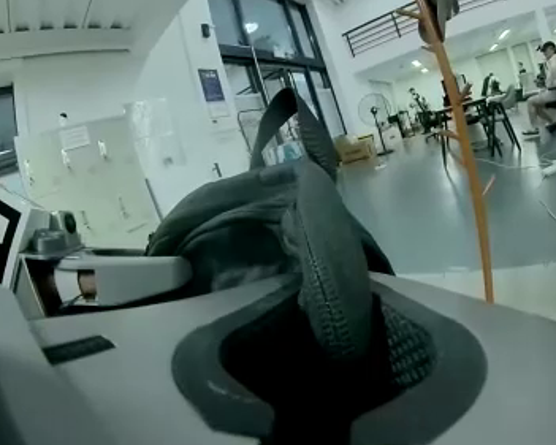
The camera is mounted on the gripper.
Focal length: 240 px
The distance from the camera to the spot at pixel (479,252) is 1.14 metres.
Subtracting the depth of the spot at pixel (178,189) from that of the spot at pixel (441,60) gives -1.80 metres.
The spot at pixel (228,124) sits 3.01 metres from the camera.
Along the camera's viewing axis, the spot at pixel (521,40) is 2.61 metres out.
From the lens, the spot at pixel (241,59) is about 3.35 metres away.
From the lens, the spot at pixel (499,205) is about 1.32 metres away.
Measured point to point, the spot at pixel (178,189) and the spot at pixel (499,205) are 2.75 metres apart.
